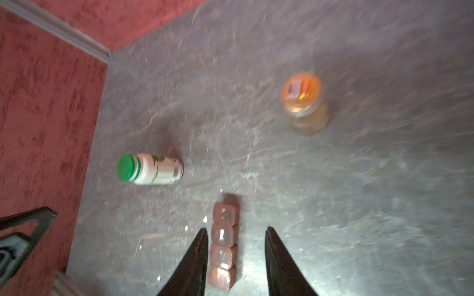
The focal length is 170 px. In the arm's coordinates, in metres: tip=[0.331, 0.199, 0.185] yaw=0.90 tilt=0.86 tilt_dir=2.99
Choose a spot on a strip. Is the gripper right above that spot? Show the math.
Strip: pixel (223, 246)
Where the gripper would land: (293, 208)
Gap right in the picture: about -0.104 m
Gap up in the picture: about -0.053 m
Picture right, in the arm's axes = (cos(yaw), sin(yaw)) = (cos(0.90), sin(0.90)) = (0.622, 0.783)
Picture up, in the arm's axes = (-sin(yaw), cos(yaw)) = (-0.783, 0.622)
Move = gap right * picture right + gap up * picture up = -0.104 * (0.622, 0.783) + (-0.053) * (-0.783, 0.622) = (-0.023, -0.114) m
Target = tip + move = (0.331, 0.199) + (-0.023, -0.114) = (0.308, 0.085) m
Length of the move = sqrt((-0.023)^2 + (-0.114)^2) = 0.116 m
Lined up (within 0.02 m)? 0.116 >= 0.02, so no
